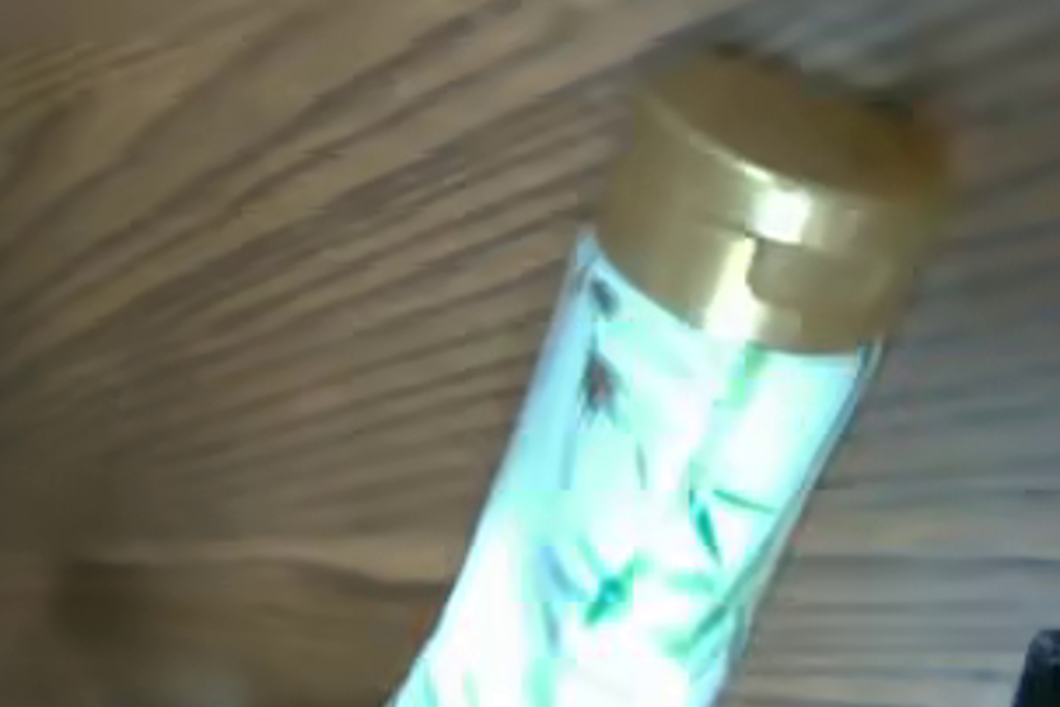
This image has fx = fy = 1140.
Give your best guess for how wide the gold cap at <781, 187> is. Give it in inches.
About 1.7 inches
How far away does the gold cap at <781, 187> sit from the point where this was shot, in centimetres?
About 15.1 centimetres
